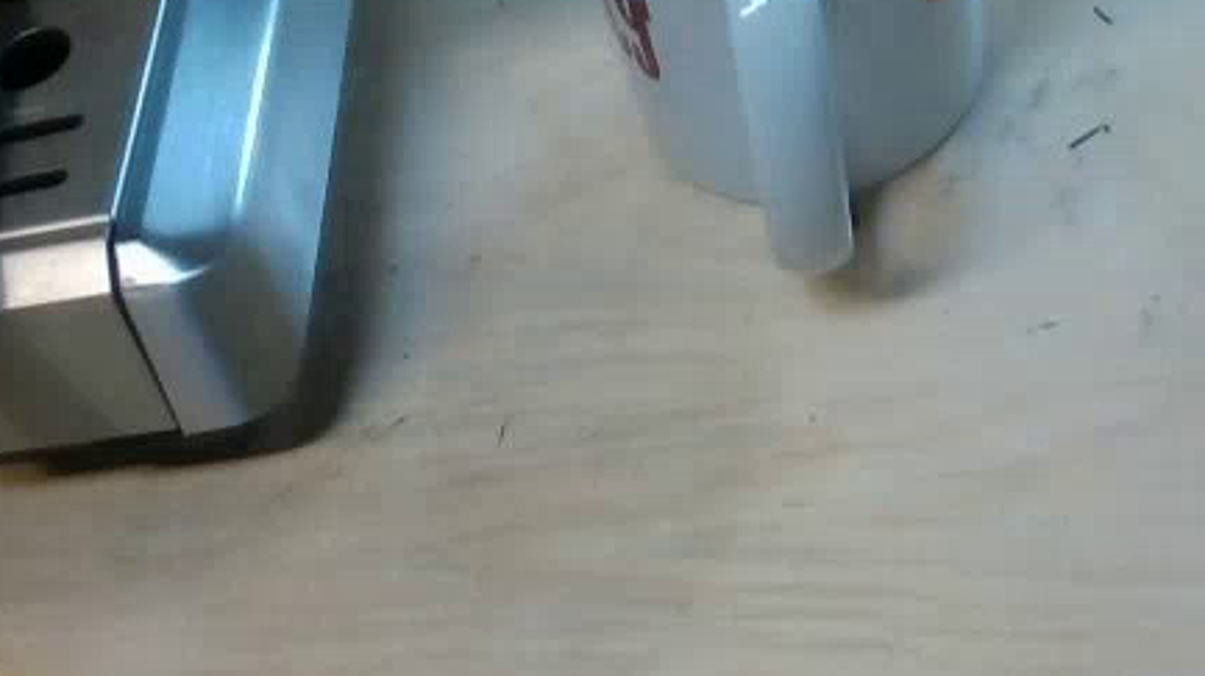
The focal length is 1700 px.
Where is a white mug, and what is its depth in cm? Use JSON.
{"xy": [802, 9], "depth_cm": 30.2}
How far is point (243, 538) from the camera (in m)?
0.36
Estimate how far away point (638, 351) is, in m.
0.37
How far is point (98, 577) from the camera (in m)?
0.37
